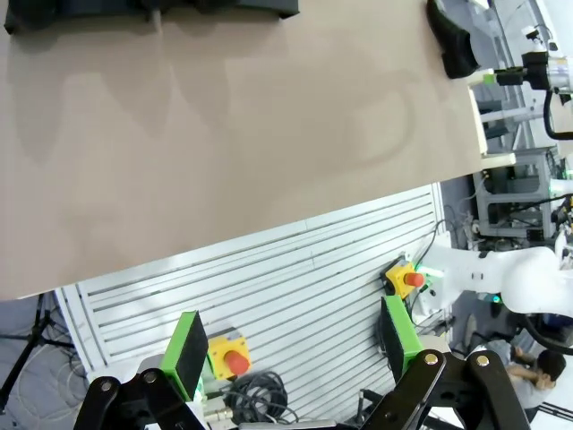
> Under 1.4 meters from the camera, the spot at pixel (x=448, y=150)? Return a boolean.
true
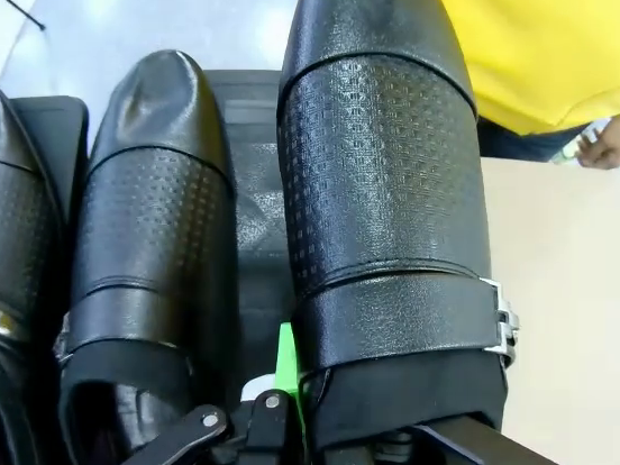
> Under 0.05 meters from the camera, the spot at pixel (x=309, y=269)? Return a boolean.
false
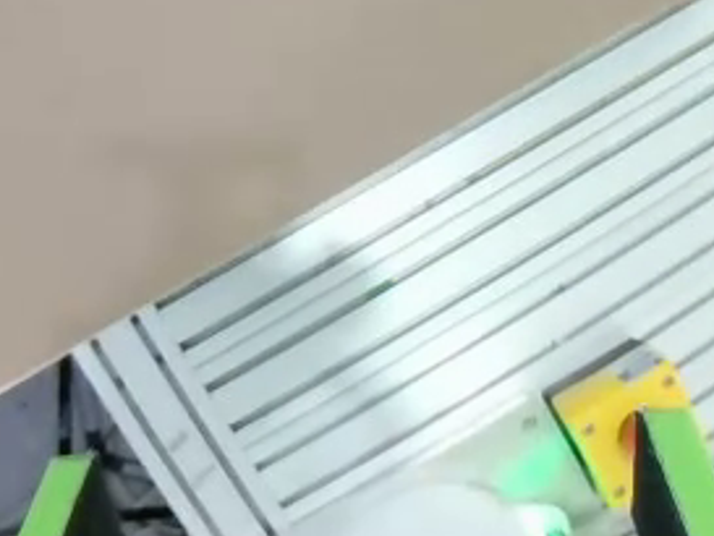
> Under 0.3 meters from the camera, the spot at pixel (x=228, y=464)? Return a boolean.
false
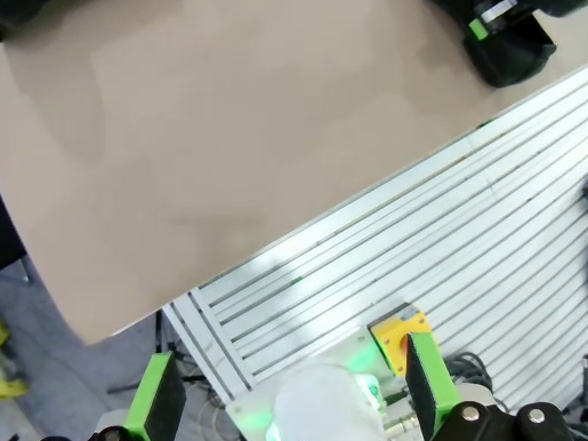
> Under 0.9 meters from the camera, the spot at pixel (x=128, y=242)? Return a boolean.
true
